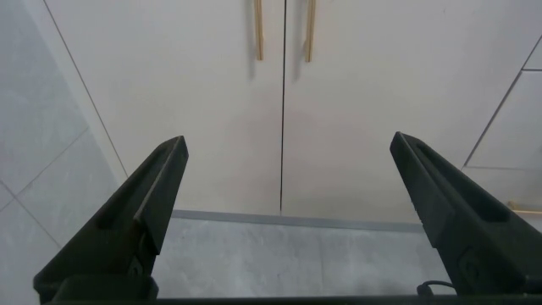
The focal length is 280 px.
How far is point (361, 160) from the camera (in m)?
0.599
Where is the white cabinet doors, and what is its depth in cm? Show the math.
Position in the image: (339, 126)
Edges: (284, 111), (493, 111)
Span in pixels = 493 − 284 = 209 px
True span ≈ 38.1 cm
Distance = focal length × true span ÷ span in pixels = 280 × 38.1 ÷ 209 = 51.0 cm
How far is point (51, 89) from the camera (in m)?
0.504
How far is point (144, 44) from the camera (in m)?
0.471
